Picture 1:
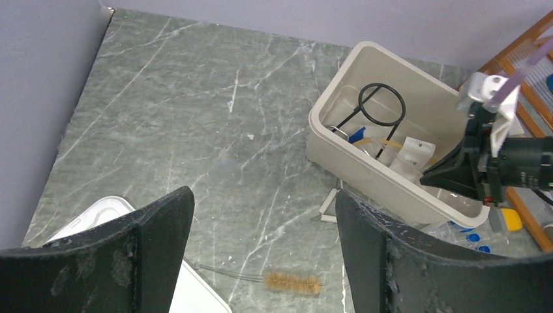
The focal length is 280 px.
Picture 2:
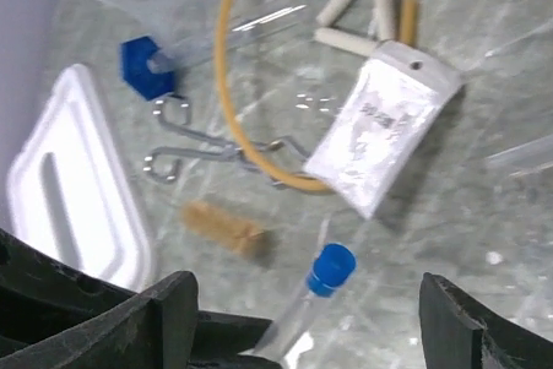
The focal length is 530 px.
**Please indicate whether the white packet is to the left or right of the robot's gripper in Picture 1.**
right

